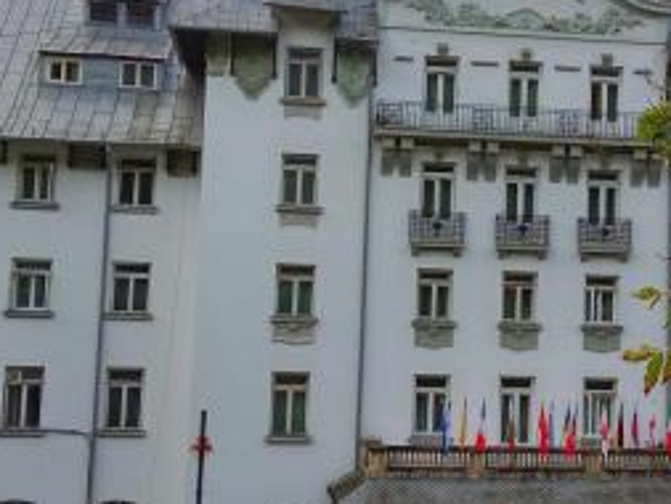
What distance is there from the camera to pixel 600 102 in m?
27.3

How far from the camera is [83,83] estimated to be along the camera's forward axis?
30.0 meters

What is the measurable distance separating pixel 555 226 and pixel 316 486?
8.14 m

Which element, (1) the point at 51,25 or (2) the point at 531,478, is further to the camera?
(1) the point at 51,25

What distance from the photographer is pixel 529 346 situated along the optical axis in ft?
88.9

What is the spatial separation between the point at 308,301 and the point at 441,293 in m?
3.08

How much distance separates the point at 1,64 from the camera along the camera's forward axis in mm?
30406

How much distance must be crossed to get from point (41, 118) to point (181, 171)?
11.2 feet

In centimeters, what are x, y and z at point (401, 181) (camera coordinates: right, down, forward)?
(156, -165, 2751)

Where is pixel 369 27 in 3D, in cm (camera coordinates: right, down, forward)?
(83, -528, 2778)

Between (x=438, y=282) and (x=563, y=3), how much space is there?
23.6 feet

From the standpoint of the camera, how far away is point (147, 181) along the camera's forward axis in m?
29.0

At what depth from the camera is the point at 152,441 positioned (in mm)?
28129

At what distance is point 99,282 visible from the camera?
2844 cm

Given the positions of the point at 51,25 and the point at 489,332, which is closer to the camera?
the point at 489,332

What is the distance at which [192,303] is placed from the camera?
1100 inches

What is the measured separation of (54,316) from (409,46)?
1033 cm

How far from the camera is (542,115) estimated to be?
2713cm

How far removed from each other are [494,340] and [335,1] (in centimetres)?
881

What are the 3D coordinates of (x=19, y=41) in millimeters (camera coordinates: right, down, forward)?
(-7950, -5388, 31386)
